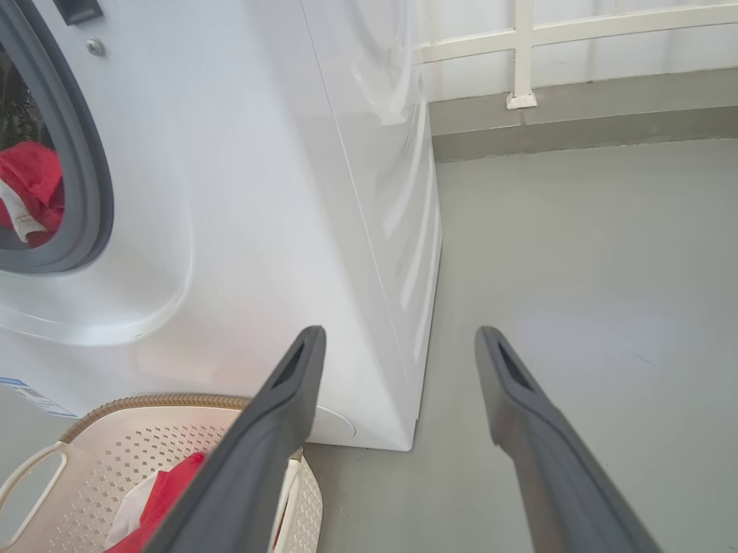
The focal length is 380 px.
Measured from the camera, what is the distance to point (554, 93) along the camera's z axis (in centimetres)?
101.0

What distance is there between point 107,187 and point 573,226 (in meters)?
0.690

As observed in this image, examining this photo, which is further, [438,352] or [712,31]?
[712,31]

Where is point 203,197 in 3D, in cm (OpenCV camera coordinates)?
(-9.3, -4.4, 22.1)

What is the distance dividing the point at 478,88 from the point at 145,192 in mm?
1021

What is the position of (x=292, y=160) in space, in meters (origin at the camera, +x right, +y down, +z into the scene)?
(-0.038, -0.057, 0.193)

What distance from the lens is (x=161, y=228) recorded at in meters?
0.268

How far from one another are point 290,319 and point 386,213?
0.406 feet

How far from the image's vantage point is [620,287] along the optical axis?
1.802 ft

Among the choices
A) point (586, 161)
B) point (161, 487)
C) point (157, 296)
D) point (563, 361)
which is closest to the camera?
point (157, 296)

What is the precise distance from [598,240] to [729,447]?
375 millimetres

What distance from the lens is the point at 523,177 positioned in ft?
2.784

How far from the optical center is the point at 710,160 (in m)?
0.743

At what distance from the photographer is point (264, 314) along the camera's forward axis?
28.3cm

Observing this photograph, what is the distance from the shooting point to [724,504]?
0.318 meters

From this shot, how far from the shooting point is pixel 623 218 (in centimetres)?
66.8

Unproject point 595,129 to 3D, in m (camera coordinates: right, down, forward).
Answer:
(0.516, -0.337, 0.858)

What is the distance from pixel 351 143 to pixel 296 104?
0.244 ft

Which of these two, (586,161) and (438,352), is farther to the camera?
(586,161)

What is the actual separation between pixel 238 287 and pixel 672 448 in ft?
1.516

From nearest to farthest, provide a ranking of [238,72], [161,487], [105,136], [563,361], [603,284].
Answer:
1. [238,72]
2. [105,136]
3. [161,487]
4. [563,361]
5. [603,284]

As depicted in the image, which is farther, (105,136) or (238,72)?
(105,136)

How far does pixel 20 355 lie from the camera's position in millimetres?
430
